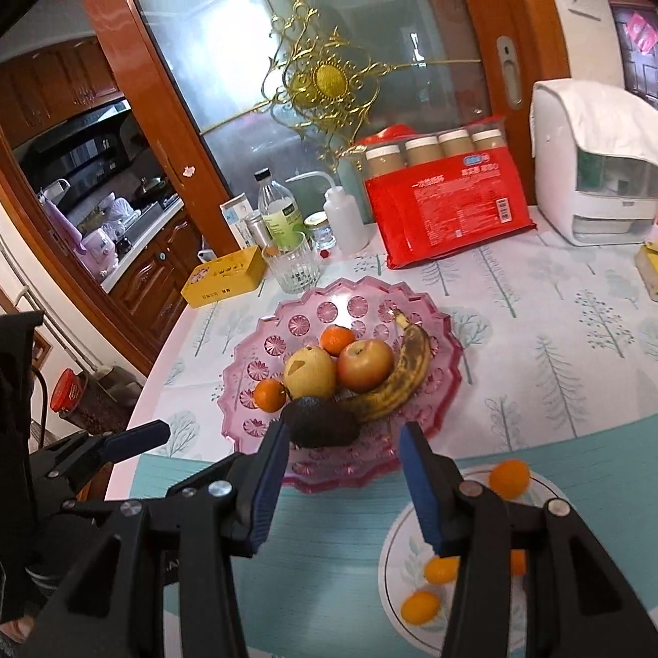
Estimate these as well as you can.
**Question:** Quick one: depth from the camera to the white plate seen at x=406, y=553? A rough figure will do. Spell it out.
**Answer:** twenty-four centimetres

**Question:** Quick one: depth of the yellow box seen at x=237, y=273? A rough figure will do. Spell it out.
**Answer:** fifty-seven centimetres

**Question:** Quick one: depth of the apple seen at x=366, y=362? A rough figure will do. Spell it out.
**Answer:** thirty-three centimetres

